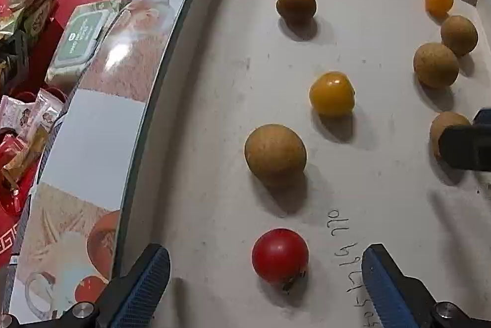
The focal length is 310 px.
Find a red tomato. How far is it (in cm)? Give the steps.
Position in the image: (280, 256)
Endpoints: (260, 278), (302, 237)
Size in pixels = sqrt((302 - 260)^2 + (278 - 237)^2) = 59 px
True size ≈ 2.3 cm
Depth = focal length * true size / size in pixels = 310 * 2.3 / 59 = 12.1 cm
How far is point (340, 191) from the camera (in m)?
0.138
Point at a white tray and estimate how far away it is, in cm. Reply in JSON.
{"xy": [362, 324], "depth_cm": 12.2}
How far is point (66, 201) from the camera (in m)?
0.141
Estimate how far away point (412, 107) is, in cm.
15.1
